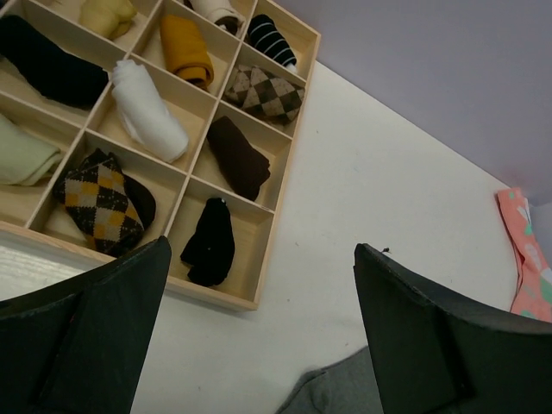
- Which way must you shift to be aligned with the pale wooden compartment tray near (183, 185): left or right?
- Left
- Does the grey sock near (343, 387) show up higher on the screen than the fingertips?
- No
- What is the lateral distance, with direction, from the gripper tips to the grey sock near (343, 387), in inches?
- Right 3.7 in
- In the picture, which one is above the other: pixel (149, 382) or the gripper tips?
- The gripper tips
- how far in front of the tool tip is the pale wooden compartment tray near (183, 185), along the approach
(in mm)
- About 167 mm
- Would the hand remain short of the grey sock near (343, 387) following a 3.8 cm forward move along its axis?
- No
